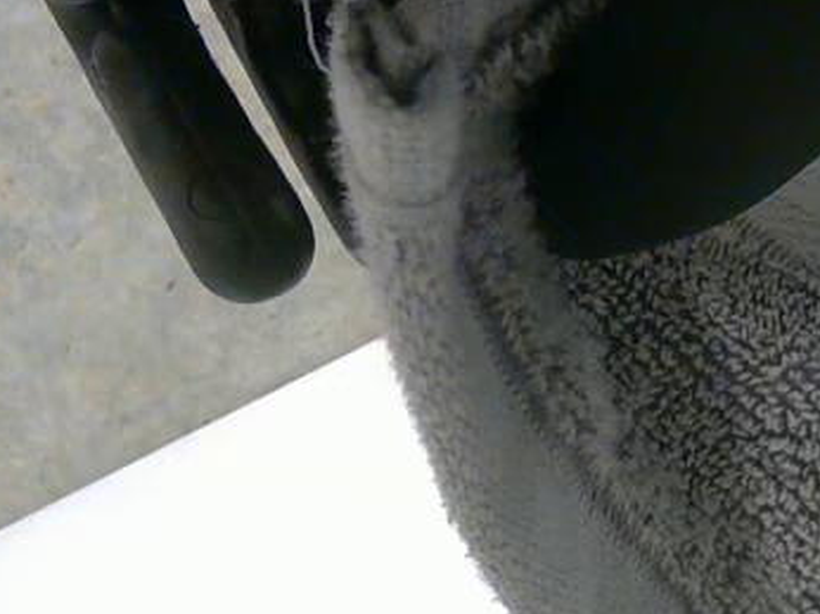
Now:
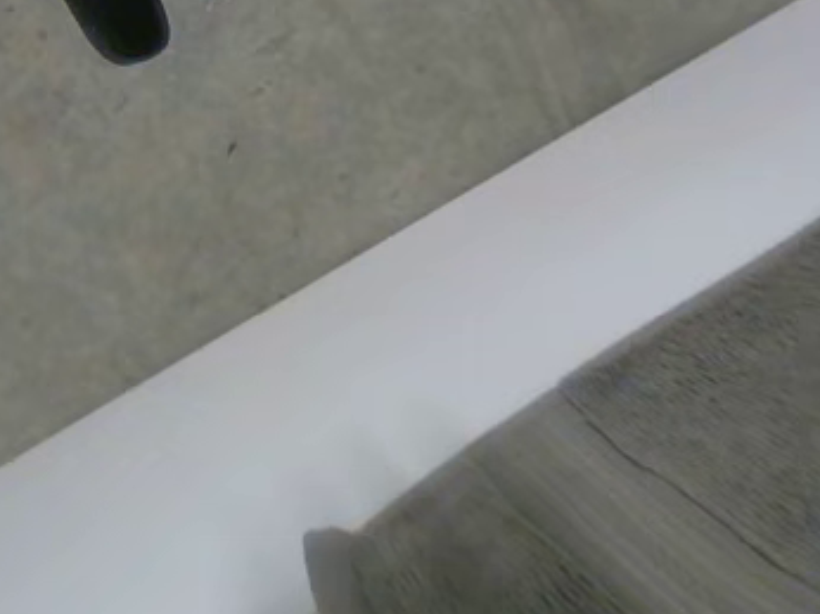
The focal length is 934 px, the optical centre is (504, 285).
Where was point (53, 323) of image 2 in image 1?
out of view
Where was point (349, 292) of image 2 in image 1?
[266, 422]
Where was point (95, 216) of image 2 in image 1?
[41, 341]
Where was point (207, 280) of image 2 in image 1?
[138, 403]
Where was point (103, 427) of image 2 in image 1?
[25, 536]
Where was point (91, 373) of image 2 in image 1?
[21, 483]
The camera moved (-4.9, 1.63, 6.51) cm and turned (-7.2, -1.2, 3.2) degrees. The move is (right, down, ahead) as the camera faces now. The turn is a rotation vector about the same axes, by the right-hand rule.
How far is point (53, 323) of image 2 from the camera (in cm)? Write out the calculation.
In image 1: out of view, so can't triangulate
Depth ≈ 54.9 cm
